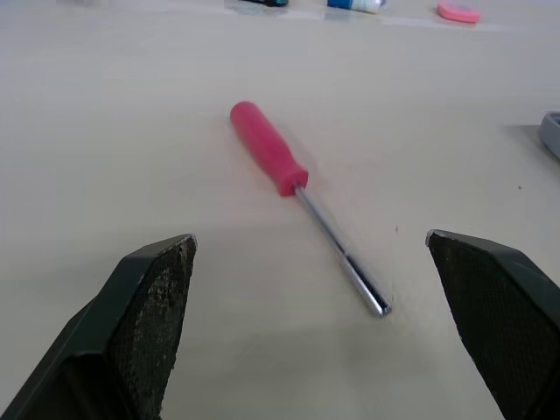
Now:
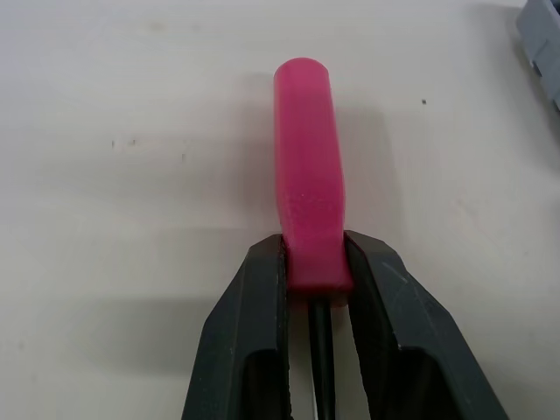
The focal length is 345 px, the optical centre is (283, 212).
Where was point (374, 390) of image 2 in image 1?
on the gripper
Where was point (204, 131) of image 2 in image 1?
[433, 217]
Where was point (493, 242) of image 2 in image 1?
out of view
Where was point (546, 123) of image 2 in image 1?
out of view
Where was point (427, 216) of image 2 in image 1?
out of view
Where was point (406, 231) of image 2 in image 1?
out of view
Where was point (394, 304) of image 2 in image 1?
on the gripper
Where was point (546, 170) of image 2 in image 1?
out of view
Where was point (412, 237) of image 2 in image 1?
out of view
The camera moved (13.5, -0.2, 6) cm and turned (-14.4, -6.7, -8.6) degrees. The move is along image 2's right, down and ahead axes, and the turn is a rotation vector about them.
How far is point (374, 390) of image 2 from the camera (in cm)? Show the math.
Match in image 1: it moves with the camera, so can't triangulate
Depth ≈ 6.8 cm
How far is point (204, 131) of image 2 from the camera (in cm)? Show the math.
Match in image 1: (433, 217)
Lens distortion: small
Corrected for the turn = (433, 217) rotated by (14.4, 6.7, 8.6) degrees = (492, 154)
Parallax in x = 492 − 204 = 288 px
Pixels from centre = 492 − 283 = 209 px
Depth = (focal length × move right − pixels from centre × move ahead) ÷ parallax = (345 × 13.5 − 209 × 6) ÷ 288 = (4657.5 − 1254) ÷ 288 = 3403.5 ÷ 288 = 11.8 cm
